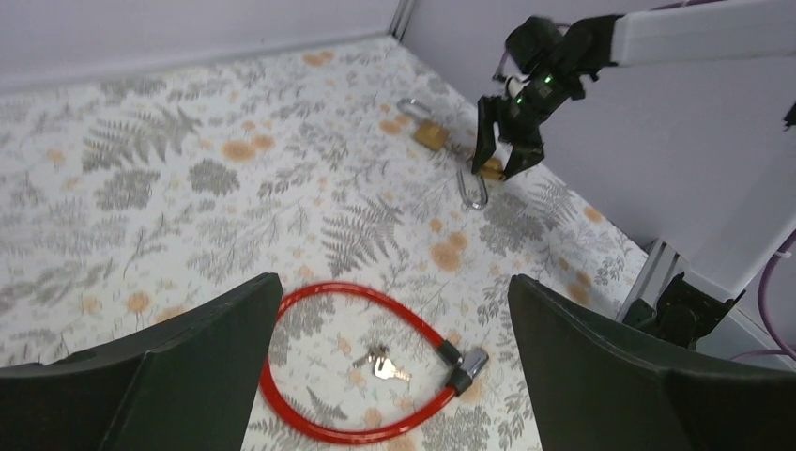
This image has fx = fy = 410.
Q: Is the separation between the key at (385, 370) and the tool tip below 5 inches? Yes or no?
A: no
